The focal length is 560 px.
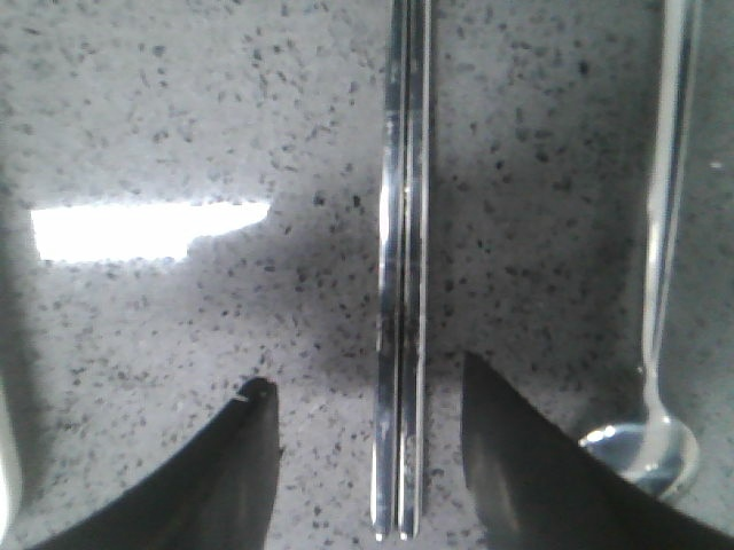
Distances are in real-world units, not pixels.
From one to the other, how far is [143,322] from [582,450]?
0.108 m

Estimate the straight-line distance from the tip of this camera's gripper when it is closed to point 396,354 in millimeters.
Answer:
32

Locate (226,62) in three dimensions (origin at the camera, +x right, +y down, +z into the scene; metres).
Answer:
(-0.031, -0.045, 0.127)

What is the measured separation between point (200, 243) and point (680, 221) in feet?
0.382

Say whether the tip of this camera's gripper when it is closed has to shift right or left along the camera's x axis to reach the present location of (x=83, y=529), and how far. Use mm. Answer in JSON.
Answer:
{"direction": "left", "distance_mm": 36}

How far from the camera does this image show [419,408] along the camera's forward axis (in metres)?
0.152

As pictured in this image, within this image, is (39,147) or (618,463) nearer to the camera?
(39,147)

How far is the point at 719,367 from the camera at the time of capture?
0.148 m

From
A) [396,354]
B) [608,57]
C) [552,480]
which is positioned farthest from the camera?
[396,354]

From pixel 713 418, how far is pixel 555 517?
0.110 metres

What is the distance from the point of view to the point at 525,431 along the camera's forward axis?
0.088m

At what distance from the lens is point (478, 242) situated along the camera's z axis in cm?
13.9

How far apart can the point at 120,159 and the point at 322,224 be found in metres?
0.049

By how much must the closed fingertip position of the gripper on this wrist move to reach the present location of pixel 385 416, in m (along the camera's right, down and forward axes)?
(0.003, 0.010, 0.036)

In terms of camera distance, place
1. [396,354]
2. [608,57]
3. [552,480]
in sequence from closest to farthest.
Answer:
[552,480] < [608,57] < [396,354]

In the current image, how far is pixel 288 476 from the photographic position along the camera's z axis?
158 mm

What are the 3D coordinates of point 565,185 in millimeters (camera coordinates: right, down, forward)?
(48, -18, 135)

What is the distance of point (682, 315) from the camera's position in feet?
0.472

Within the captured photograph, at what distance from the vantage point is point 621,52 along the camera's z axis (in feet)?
0.415

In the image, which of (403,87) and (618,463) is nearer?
(403,87)

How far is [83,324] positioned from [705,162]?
0.157 metres

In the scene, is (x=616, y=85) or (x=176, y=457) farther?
(x=616, y=85)

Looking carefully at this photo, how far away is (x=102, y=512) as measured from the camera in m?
0.070

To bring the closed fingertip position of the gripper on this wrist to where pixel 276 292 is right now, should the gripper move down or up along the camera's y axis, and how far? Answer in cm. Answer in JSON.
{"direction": "up", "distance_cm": 2.4}

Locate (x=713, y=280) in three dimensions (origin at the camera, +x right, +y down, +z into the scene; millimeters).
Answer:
(87, 5, 141)

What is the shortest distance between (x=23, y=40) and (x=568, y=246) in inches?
5.27

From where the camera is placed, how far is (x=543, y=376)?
0.149 meters
